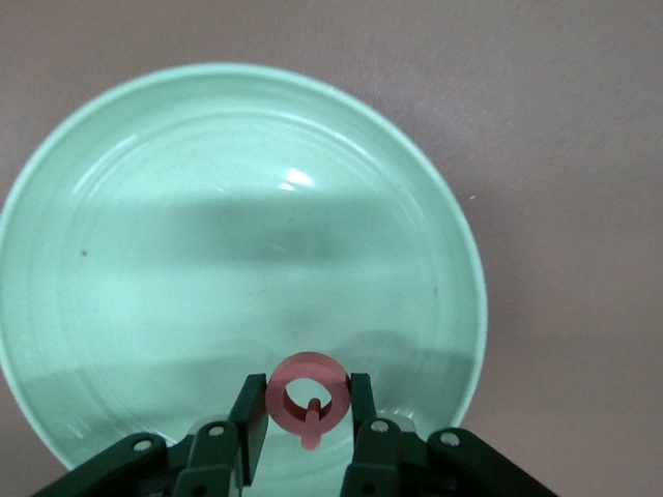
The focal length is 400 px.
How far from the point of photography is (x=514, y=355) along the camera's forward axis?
0.18 m

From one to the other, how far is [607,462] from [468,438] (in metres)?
0.14

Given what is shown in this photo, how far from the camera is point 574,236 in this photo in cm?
17.1

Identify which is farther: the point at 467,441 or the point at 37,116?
the point at 37,116

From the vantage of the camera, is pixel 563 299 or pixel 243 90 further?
pixel 563 299

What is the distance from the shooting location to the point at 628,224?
0.556ft

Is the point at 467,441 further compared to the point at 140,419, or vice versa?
the point at 140,419

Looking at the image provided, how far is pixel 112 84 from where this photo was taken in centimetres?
16.7

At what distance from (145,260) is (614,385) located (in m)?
0.22

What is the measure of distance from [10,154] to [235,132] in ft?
0.33

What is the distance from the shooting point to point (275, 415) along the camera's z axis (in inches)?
5.94

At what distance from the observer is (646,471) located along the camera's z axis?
0.622ft

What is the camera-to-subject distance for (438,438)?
10.9 cm

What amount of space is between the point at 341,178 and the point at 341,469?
13.1cm

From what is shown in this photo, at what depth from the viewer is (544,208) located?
0.17 metres

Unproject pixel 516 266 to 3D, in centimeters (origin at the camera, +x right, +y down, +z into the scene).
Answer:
(8.0, 0.7, 17.5)

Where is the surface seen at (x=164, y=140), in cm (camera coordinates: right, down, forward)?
(-7.0, -4.5, 16.5)
